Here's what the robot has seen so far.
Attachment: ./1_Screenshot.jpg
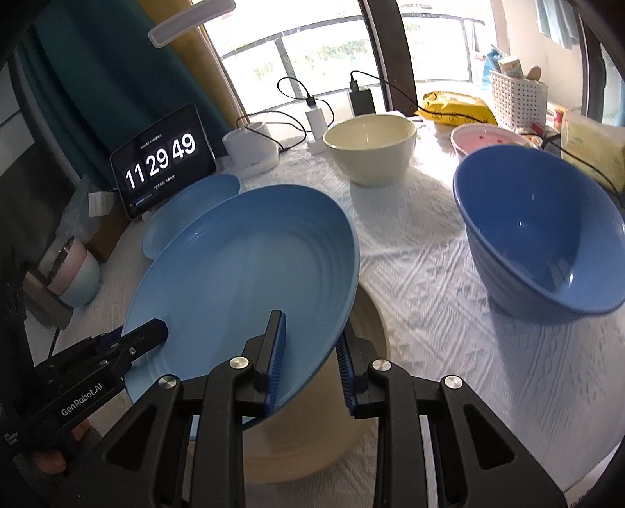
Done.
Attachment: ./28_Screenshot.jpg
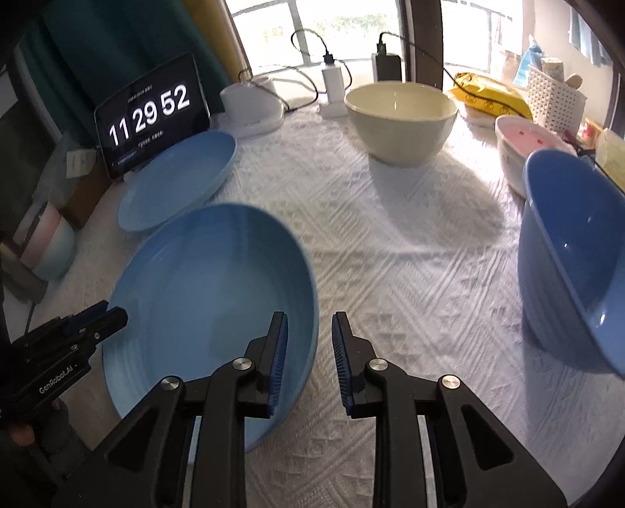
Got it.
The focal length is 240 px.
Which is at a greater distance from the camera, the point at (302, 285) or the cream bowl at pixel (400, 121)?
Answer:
cream bowl at pixel (400, 121)
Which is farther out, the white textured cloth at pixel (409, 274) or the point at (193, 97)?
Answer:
point at (193, 97)
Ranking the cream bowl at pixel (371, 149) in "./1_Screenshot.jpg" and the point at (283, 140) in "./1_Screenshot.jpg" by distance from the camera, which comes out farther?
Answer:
point at (283, 140) in "./1_Screenshot.jpg"
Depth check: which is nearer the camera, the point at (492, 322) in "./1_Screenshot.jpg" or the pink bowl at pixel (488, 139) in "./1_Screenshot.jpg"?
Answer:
point at (492, 322) in "./1_Screenshot.jpg"
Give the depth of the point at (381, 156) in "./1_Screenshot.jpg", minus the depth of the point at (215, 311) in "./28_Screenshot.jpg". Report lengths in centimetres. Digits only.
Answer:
6.5
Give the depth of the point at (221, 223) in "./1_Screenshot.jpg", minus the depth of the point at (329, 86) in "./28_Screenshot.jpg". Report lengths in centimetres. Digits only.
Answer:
-8.0
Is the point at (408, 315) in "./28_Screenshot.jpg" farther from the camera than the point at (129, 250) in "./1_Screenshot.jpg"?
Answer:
no
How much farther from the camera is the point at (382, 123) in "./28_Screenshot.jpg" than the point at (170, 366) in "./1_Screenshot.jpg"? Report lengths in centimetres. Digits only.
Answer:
3.9
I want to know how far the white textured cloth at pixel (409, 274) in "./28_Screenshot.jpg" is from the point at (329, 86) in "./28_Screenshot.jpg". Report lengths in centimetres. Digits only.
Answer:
27.9
